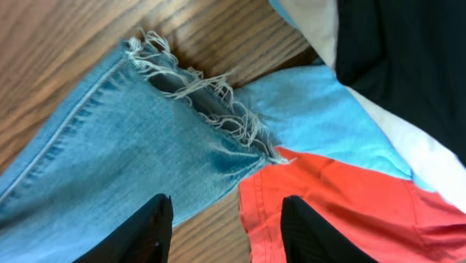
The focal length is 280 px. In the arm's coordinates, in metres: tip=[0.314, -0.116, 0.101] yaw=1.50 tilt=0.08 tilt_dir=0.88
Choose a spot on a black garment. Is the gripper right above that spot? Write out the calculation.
Black garment: pixel (419, 47)
Going straight down, the gripper lands at: (216, 88)
Gap right in the image ≈ 0.107 m
Gap up in the image ≈ 0.036 m
Image right, in the arm's axes = (cos(yaw), sin(yaw)) = (cos(1.50), sin(1.50)) = (0.071, 0.997)
Image up, in the arm's axes = (-sin(yaw), cos(yaw)) = (-0.997, 0.071)
Move = gap right * image right + gap up * image up = 0.107 * (0.071, 0.997) + 0.036 * (-0.997, 0.071) = (-0.028, 0.109) m
Goal = tip + move = (0.314, -0.116) + (-0.028, 0.109) = (0.286, -0.007) m
Distance to move = sqrt((-0.028)^2 + 0.109^2) = 0.113 m
Lined up (within 0.02 m)? 0.113 >= 0.02, so no
